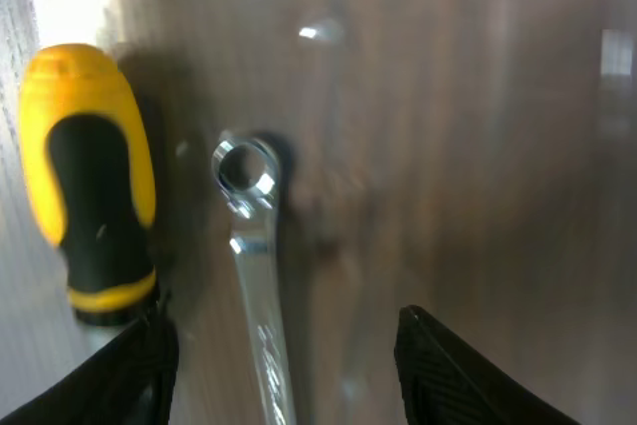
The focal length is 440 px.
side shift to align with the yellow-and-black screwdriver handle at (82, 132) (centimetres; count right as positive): -5
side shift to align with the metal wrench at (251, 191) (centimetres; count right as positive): -1
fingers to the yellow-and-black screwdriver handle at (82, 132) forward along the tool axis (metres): 0.02
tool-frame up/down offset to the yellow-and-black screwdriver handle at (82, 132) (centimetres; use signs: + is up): 4
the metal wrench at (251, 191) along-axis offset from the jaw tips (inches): 2
